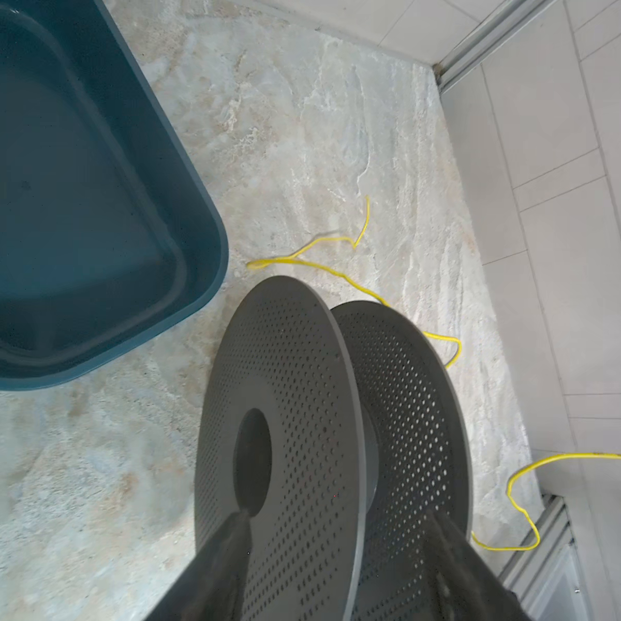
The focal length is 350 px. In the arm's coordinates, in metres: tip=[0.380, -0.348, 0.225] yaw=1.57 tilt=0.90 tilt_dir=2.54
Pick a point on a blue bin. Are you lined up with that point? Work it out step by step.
Blue bin: pixel (45, 231)
Where the gripper would land if lowered straight down: (167, 460)
Error right in the picture: about -0.092 m
Error up in the picture: about 0.144 m
Picture right, in the arm's axes = (cos(yaw), sin(yaw)) = (cos(1.57), sin(1.57)) = (0.001, 1.000)
Picture up, in the arm's axes = (-sin(yaw), cos(yaw)) = (-1.000, 0.001)
Move = error right * picture right + error up * picture up = -0.092 * (0.001, 1.000) + 0.144 * (-1.000, 0.001) = (-0.144, -0.092) m
Goal = tip + move = (0.380, -0.348) + (-0.144, -0.092) = (0.236, -0.440) m
Distance to move = sqrt((-0.144)^2 + (-0.092)^2) = 0.171 m
Lined up (within 0.02 m)? 0.171 >= 0.02, so no
